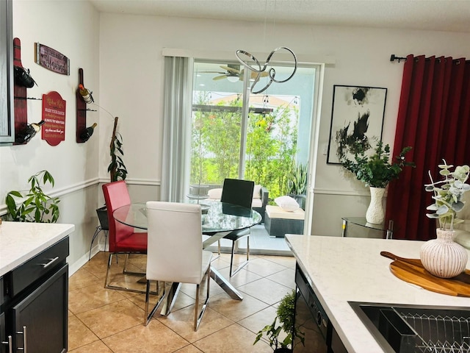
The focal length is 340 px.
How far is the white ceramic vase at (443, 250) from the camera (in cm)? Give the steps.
Edge pixels: (443, 229), (443, 278)
True size ≈ 19.3 cm
Size in the image = 278 - 229 = 49 px
Distance from the camera = focal length × true size / size in the image = 340 × 19.3 / 49 = 133.9 cm
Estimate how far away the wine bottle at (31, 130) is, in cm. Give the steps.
Edge pixels: (17, 144), (43, 119)
True size ≈ 25.3 cm
Size in the image = √((43 - 17)² + (144 - 119)²) = 36 px
Distance from the camera = focal length × true size / size in the image = 340 × 25.3 / 36 = 238.9 cm
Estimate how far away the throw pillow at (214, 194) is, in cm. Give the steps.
Edge pixels: (207, 194), (221, 194)
True size ≈ 17.4 cm
Size in the image = 221 - 207 = 14 px
Distance from the camera = focal length × true size / size in the image = 340 × 17.4 / 14 = 422.6 cm
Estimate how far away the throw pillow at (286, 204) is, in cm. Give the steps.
Edge pixels: (275, 197), (298, 209)
True size ≈ 32.3 cm
Size in the image = √((298 - 275)² + (209 - 197)²) = 26 px
Distance from the camera = focal length × true size / size in the image = 340 × 32.3 / 26 = 422.4 cm
